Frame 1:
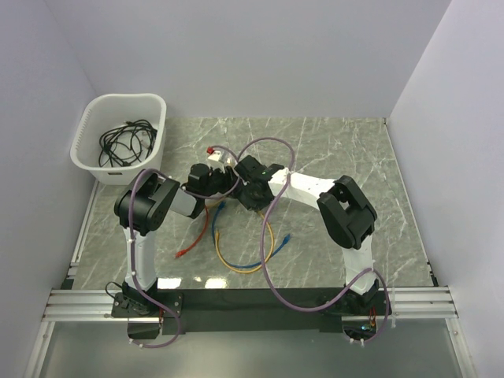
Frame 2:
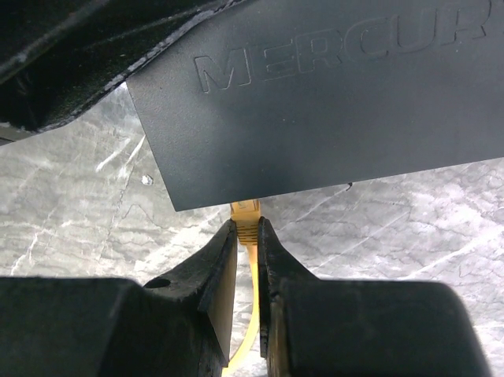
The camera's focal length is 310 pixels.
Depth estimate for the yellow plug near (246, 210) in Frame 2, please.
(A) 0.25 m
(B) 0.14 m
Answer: (B) 0.14 m
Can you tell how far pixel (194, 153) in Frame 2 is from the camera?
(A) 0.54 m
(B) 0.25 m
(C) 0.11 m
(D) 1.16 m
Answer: (C) 0.11 m
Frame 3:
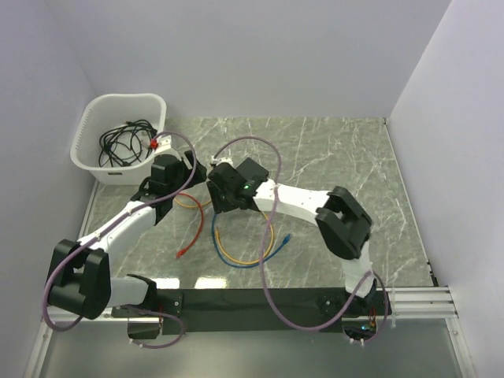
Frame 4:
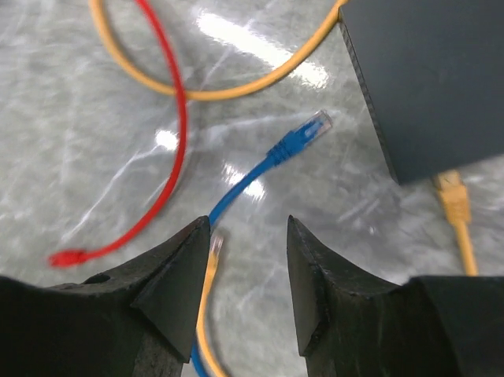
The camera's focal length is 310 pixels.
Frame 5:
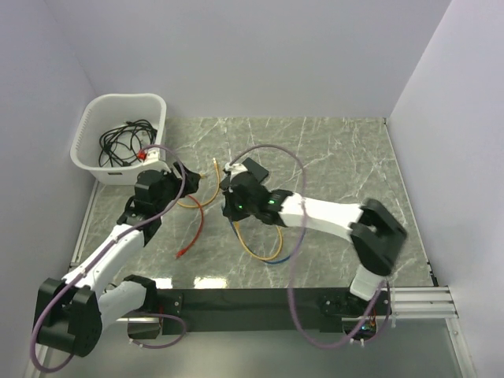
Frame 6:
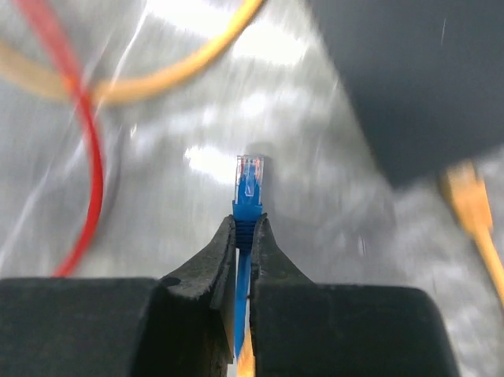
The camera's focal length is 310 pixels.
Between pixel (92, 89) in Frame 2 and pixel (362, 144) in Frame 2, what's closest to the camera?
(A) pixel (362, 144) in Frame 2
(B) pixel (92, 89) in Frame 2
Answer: (B) pixel (92, 89) in Frame 2
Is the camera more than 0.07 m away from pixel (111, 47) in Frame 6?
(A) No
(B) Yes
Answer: (B) Yes
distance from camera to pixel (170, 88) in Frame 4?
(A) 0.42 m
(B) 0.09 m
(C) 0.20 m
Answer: (C) 0.20 m
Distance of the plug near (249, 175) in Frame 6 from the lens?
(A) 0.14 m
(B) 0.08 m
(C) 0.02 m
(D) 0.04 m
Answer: (A) 0.14 m
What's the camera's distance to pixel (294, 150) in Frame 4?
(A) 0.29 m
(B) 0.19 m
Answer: (B) 0.19 m
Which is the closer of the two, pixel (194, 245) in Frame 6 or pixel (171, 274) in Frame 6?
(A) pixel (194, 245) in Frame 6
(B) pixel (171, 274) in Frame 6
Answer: (B) pixel (171, 274) in Frame 6
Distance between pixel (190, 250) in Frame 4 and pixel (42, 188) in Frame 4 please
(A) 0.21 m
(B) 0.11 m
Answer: (A) 0.21 m
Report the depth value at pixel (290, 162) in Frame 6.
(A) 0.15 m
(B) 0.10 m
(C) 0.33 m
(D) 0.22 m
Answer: (A) 0.15 m
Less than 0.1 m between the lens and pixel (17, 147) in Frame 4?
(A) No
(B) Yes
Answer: (A) No
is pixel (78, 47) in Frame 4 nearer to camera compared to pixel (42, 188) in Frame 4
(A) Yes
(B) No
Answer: (A) Yes
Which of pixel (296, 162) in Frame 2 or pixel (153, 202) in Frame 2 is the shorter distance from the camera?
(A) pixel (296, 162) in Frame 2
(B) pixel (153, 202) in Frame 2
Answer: (A) pixel (296, 162) in Frame 2
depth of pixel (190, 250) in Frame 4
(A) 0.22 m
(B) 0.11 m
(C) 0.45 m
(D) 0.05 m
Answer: (B) 0.11 m
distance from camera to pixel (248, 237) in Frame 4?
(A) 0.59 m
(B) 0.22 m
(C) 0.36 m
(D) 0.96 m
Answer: (B) 0.22 m
